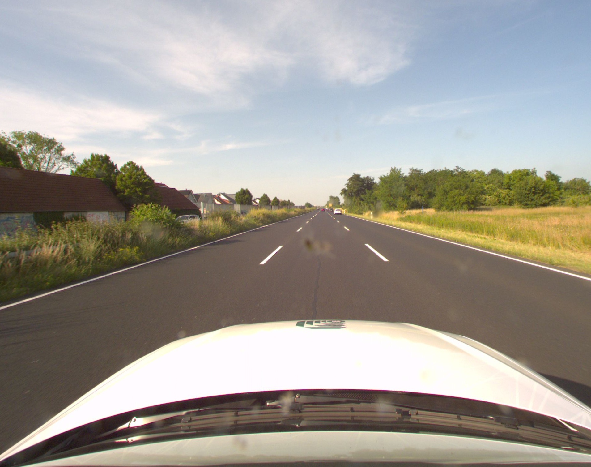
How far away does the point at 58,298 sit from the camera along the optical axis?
5.84m

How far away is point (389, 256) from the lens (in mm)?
9118

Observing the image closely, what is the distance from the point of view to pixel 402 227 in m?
21.6

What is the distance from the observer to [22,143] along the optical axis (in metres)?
78.9

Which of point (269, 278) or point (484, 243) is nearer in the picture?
point (269, 278)

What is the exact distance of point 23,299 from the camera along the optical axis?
5889 mm

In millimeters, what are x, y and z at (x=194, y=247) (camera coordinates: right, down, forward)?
(-4175, 526, 13090)

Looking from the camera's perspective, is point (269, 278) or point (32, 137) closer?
point (269, 278)

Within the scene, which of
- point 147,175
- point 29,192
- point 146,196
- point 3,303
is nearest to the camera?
point 3,303

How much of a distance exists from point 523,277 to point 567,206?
4968cm

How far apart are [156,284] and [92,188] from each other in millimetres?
37445

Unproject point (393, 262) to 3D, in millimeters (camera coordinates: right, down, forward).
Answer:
(2752, 771, 8189)

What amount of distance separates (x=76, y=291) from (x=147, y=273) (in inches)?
62.9

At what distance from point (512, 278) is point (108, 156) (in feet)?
157

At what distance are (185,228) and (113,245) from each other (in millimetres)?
5178

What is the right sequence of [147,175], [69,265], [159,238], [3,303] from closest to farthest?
1. [3,303]
2. [69,265]
3. [159,238]
4. [147,175]

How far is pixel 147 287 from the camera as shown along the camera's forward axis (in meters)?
6.43

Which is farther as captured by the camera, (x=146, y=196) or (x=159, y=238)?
(x=146, y=196)

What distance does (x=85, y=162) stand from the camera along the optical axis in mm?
41521

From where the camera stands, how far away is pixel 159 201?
4206 centimetres

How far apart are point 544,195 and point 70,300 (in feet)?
220

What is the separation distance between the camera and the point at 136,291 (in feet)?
20.1

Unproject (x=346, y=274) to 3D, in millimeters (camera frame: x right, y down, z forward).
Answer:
(1188, 913, 6863)
